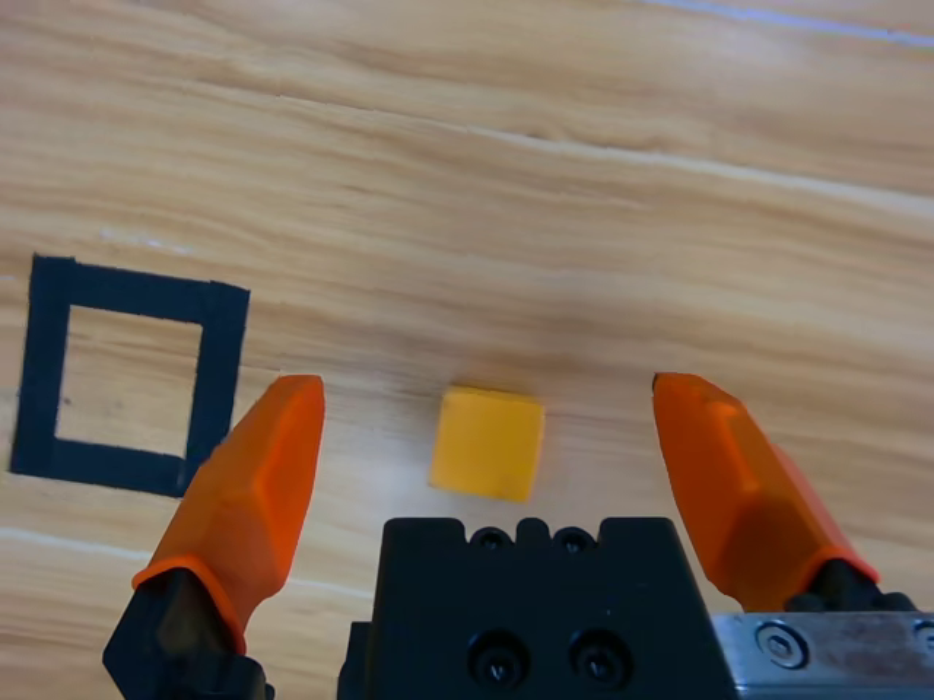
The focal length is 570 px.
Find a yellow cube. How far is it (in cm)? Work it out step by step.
Position in the image: (491, 442)
Edges: (435, 435), (540, 451)
Size in the image = √((540 - 435)² + (451 - 435)²) = 106 px
Physical size ≈ 4.5 cm
Depth = focal length · physical size / size in the image = 570 · 4.5 / 106 = 24.2 cm
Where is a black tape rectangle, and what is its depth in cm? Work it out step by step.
Position in the image: (124, 376)
Edges: (109, 486), (142, 272)
Size in the image = √((142 - 109)² + (486 - 272)²) = 217 px
Physical size ≈ 10.1 cm
Depth = focal length · physical size / size in the image = 570 · 10.1 / 217 = 26.5 cm
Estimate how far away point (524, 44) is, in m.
0.25
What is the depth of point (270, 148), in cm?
25.4
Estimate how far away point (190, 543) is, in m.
0.09
